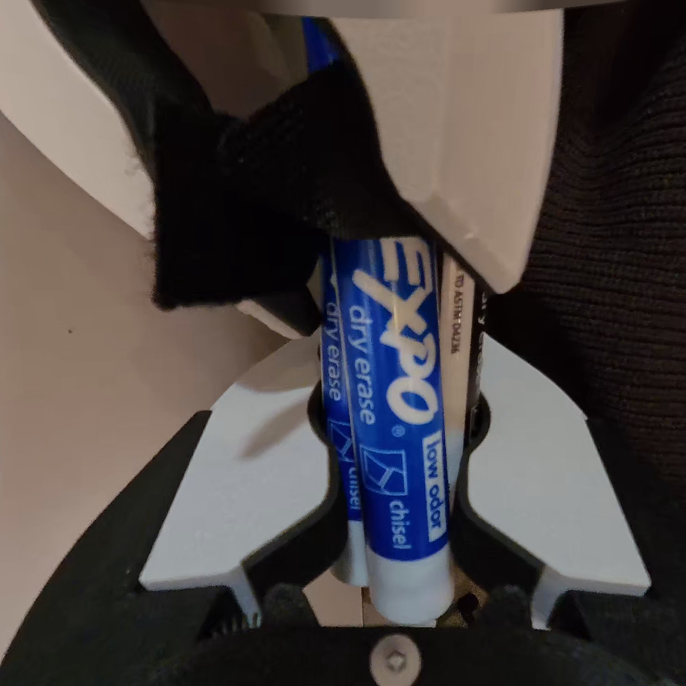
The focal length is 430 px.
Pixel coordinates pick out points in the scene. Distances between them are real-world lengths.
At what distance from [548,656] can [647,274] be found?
0.548 ft

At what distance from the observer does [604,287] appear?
0.171 m

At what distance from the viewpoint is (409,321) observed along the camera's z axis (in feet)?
0.223

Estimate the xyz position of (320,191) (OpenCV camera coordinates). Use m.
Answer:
(-0.002, -0.019, 0.057)

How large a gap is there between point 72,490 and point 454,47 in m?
0.171

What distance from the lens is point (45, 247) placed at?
140 millimetres

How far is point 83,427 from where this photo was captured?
153mm

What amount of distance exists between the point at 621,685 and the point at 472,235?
54 mm

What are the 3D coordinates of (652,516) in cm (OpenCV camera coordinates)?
(5.2, 2.9, 6.3)

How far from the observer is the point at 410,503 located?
2.94 inches

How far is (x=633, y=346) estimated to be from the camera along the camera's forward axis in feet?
0.550

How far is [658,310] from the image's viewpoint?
0.530 feet

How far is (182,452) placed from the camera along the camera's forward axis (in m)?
0.088

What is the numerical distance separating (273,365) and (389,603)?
62 mm

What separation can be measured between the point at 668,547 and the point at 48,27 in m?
0.110

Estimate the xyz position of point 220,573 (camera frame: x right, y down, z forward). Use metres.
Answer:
(-0.017, 0.034, 0.064)

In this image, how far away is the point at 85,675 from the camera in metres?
0.055
